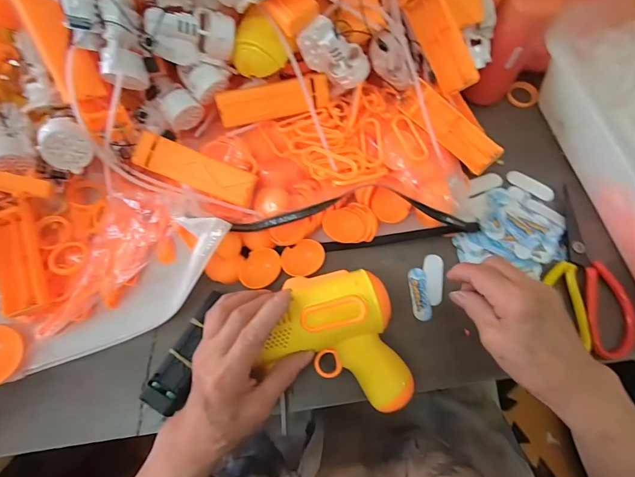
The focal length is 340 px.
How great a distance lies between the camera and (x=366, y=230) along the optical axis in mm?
348

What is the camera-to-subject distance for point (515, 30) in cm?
32.7

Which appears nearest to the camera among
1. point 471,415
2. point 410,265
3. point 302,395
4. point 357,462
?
point 357,462

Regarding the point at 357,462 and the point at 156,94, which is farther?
the point at 156,94

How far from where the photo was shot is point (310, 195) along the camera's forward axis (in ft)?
1.094

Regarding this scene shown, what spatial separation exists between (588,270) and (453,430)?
0.734 feet

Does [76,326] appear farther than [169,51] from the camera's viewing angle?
Yes

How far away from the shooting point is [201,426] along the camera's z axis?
0.809 ft

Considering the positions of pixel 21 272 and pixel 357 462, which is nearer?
pixel 357 462

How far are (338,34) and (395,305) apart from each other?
0.257 m

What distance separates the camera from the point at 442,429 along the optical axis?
379mm

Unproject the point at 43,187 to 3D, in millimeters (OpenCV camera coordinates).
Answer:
(-254, -47, 319)

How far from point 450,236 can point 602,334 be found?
166mm

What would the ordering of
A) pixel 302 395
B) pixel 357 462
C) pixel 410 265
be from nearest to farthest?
pixel 357 462 → pixel 302 395 → pixel 410 265

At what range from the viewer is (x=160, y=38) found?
28.7 cm

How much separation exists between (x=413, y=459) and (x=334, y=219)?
222 millimetres

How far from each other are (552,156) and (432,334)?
254mm

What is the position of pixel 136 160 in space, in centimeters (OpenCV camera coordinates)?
(-16.6, -7.1, 31.7)

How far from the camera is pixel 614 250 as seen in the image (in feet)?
1.142

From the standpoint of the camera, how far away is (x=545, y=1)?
0.999 ft

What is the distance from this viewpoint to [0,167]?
308mm

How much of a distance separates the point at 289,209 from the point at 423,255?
0.148 metres

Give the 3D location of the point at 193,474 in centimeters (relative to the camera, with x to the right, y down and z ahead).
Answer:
(-9.1, 17.3, 24.8)
